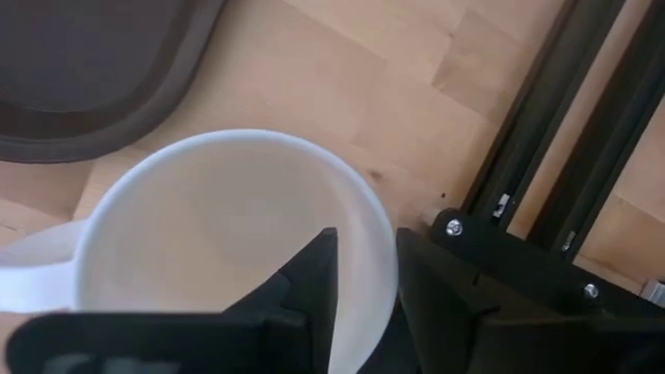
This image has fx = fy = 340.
gripper advance to level with the black frame rail at (518, 148) (cm) = 9
L/R of the black frame rail at (518, 148) w.r.t. gripper = right
the black frame rail at (518, 148) vert. offset from the tool axis, wrist cam (cm; positive means up) = +1
